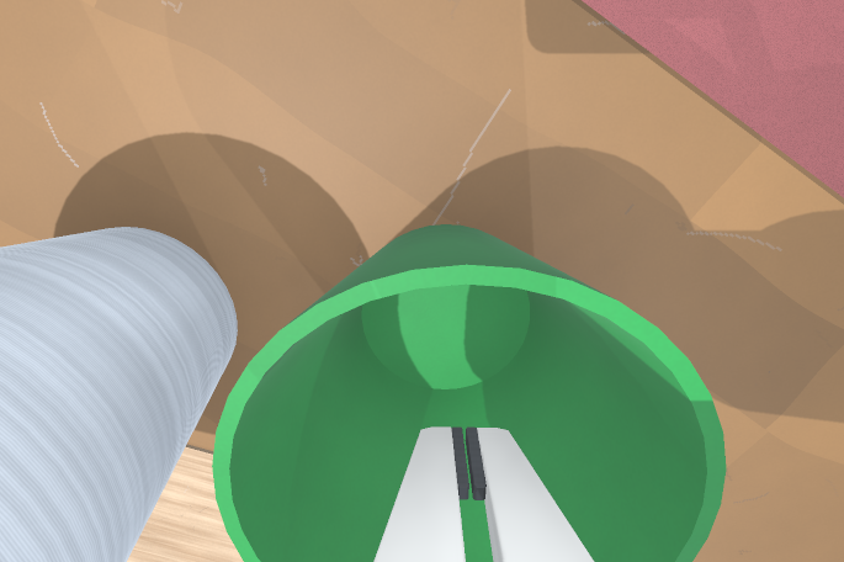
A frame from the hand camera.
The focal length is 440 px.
The lateral move that lines the hand up with the cup seen at (44, 395) is 2.8 inches left.
Measured at the fingertips, my distance to the cup seen at (463, 369) is 2.2 inches.
The remaining forward travel before the fingers are even with the point at (179, 27) is 2.5 inches.
In the wrist camera view, aligning the jaws with the point at (297, 192) takes a move of 1.9 inches left and 1.5 inches up.
For the jaws to point directly at the cup seen at (44, 395), the camera frame direction is up.
Ignoring sideways offset, the point at (297, 192) is ahead of the fingertips along the approach axis by 2.4 inches.
